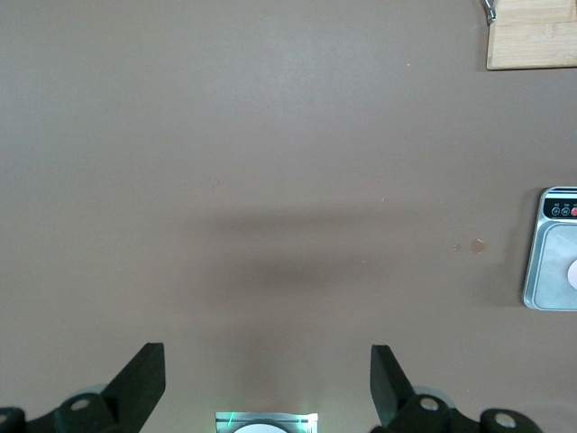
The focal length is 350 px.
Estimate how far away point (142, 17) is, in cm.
50.0
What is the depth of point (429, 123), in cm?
52.3
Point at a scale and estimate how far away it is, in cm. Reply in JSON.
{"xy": [552, 271], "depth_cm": 53.9}
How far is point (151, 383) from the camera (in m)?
0.14
